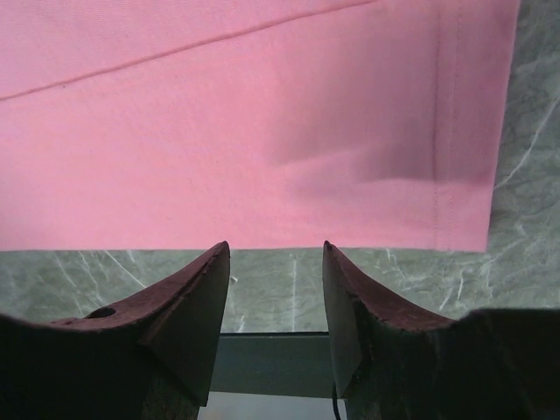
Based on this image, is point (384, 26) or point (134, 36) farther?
point (134, 36)

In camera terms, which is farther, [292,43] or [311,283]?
[311,283]

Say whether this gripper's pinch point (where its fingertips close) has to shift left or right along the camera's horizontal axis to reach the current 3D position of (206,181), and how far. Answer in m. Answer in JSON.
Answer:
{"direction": "left", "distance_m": 0.040}

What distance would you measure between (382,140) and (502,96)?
4.9 centimetres

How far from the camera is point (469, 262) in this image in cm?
19.5

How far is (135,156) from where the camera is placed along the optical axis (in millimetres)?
195

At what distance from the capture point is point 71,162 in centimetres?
20.9

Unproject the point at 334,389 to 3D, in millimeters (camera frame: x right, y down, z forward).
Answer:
(47, 178, 336)

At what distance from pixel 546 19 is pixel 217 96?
12.8 centimetres

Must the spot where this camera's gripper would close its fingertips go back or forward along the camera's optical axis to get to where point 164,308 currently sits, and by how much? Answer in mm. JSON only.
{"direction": "back", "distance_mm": 70}

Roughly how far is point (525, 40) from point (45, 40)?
0.202 metres

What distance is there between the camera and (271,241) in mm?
218

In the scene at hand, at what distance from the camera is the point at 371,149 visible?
16.1 centimetres

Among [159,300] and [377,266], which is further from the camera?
[377,266]

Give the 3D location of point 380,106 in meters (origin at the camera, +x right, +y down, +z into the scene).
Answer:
(0.040, -0.044, 0.147)

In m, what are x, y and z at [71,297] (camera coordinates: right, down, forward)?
(-0.213, 0.088, 0.336)

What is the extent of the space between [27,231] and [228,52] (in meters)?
0.238

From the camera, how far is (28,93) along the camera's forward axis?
0.598ft

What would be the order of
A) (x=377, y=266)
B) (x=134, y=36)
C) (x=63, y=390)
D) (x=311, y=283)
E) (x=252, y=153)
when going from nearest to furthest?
(x=63, y=390) < (x=134, y=36) < (x=252, y=153) < (x=377, y=266) < (x=311, y=283)

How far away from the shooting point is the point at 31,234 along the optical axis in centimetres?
27.3

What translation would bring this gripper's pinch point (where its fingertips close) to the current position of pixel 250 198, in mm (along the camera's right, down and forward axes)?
(-15, -24, 48)

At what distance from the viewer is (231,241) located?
0.742 feet

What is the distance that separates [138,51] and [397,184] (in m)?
0.136

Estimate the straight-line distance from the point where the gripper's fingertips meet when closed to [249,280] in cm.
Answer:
11.0

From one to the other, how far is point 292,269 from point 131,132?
5.08 inches

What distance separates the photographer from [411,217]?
0.182 metres

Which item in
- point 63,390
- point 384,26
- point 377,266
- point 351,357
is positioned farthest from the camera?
point 377,266
